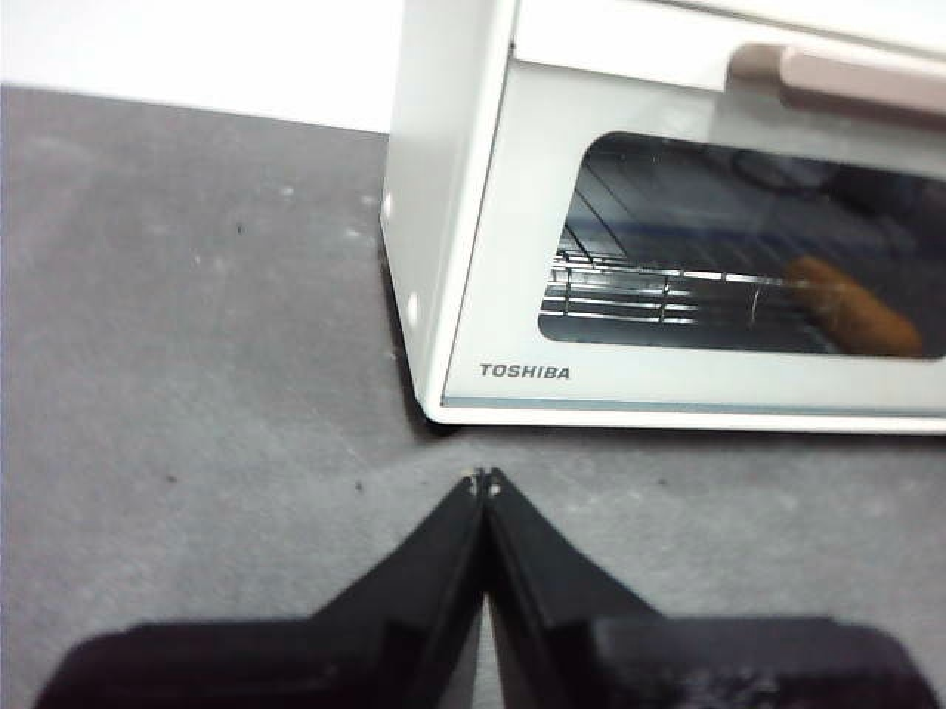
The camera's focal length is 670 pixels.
- pointing at the handle located at (813, 81): required horizontal and vertical move
- 9.7 cm to the right and 7.7 cm up should do it.
- Robot self-check: advance 21 cm in gripper direction; still short of the handle located at (813, 81)? Return a boolean.
- false
